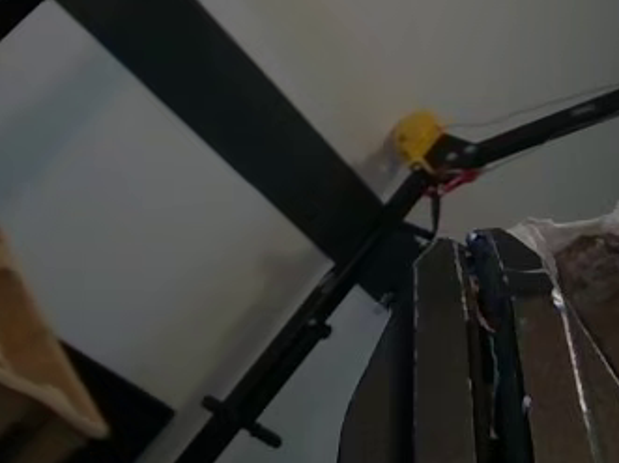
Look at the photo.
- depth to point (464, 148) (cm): 157.4
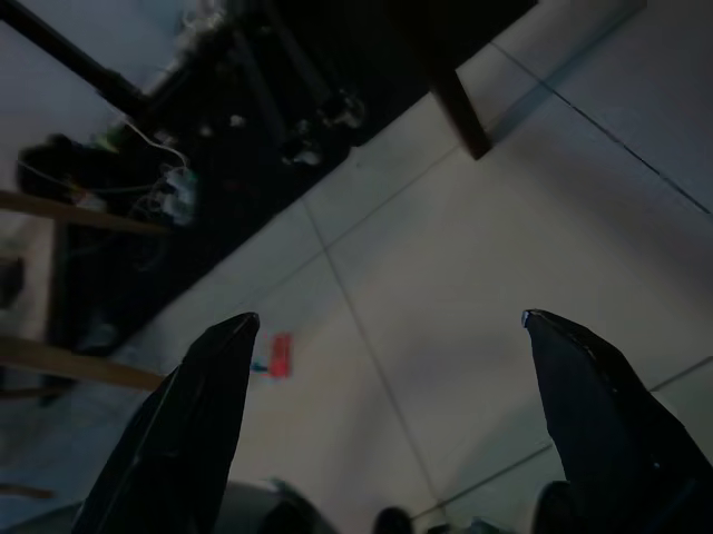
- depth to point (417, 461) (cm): 77.0
